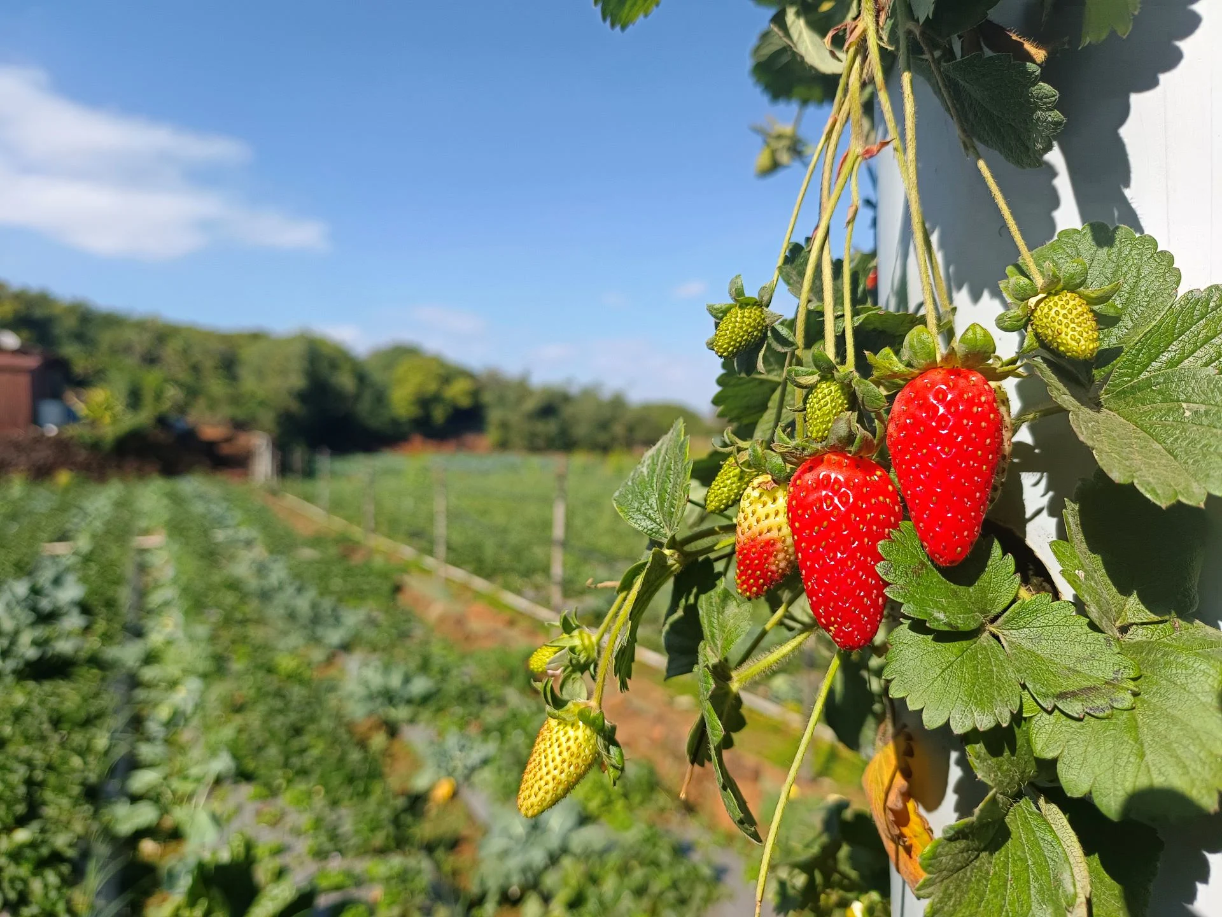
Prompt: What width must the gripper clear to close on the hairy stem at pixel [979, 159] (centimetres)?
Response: approximately 0.2 centimeters

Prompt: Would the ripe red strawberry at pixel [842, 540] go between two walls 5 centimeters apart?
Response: yes

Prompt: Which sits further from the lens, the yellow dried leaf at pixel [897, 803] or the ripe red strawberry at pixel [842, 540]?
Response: the yellow dried leaf

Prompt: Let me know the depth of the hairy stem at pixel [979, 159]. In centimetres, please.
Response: approximately 21.4 centimeters

